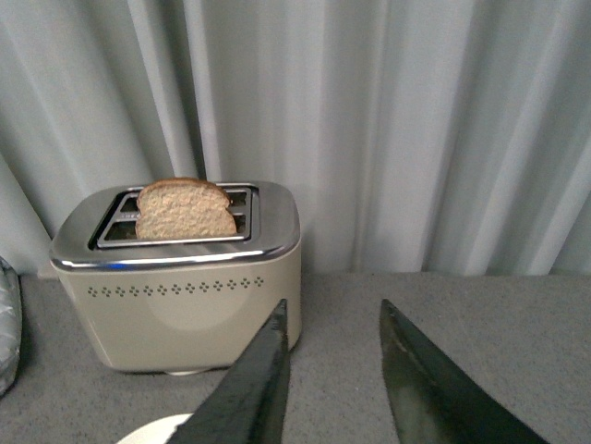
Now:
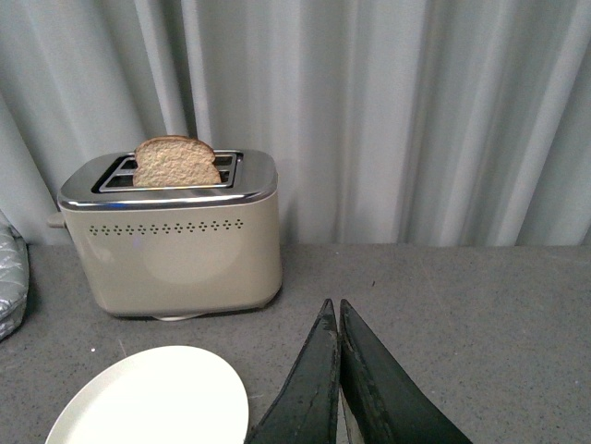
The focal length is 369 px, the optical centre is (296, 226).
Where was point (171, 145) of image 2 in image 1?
[178, 190]
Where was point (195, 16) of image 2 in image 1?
[201, 30]
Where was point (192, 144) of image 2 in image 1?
[203, 189]
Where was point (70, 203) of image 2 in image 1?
[64, 263]
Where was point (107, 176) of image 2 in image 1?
[105, 223]
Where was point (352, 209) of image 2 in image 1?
[372, 234]
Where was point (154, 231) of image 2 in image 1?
[162, 292]
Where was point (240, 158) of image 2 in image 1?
[255, 195]
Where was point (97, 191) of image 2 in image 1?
[95, 245]
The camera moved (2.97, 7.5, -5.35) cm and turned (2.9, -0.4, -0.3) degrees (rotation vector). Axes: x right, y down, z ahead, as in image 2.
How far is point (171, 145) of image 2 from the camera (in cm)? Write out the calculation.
Match in image 1: (178, 190)
Lens distortion: small
Without the rotation = (178, 190) rotated by (-2.9, 0.4, 0.3) degrees = (181, 208)
Shift in y = 208 − 145 = 63 px
Pixels from centre = 208 − 226 = -18 px
Depth = (focal length × move down − pixels from centre × move ahead) ÷ shift = (369 × 7.5 − (-18) × (-5.35)) ÷ 63 = (2767.5 − 96.3) ÷ 63 = 2671.2 ÷ 63 = 42.4 cm
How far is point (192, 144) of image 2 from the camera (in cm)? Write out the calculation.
Match in image 1: (203, 189)
Lens distortion: small
Without the rotation = (203, 189) rotated by (-2.9, 0.4, 0.3) degrees = (206, 207)
Shift in y = 207 − 144 = 63 px
Pixels from centre = 207 − 226 = -19 px
Depth = (focal length × move down − pixels from centre × move ahead) ÷ shift = (369 × 7.5 − (-19) × (-5.35)) ÷ 63 = (2767.5 − 101.65) ÷ 63 = 2665.85 ÷ 63 = 42.3 cm
